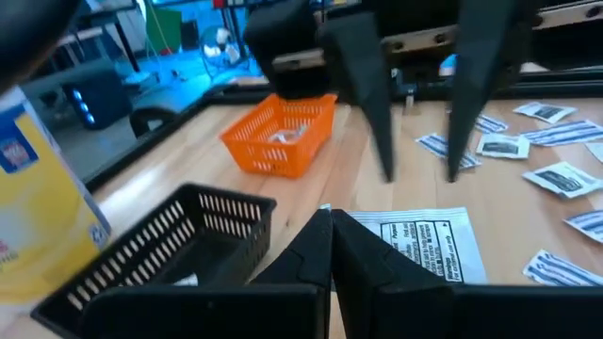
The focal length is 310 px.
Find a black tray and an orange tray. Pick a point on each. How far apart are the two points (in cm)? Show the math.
Black tray: at (202, 235), depth ≈ 32.3 cm
Orange tray: at (265, 155), depth ≈ 38.3 cm
Difference in the image plane ≈ 10.6 cm
Depth difference = 38.3 - 32.3 = 6.0 cm
Distance = sqrt(difference in the image plane^2 + depth difference^2) = sqrt(10.6^2 + 6.0^2) = 12.2 cm
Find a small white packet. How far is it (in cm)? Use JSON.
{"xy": [499, 146], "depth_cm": 38.5}
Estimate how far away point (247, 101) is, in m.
0.66
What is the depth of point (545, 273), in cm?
23.4
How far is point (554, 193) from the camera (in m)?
0.30
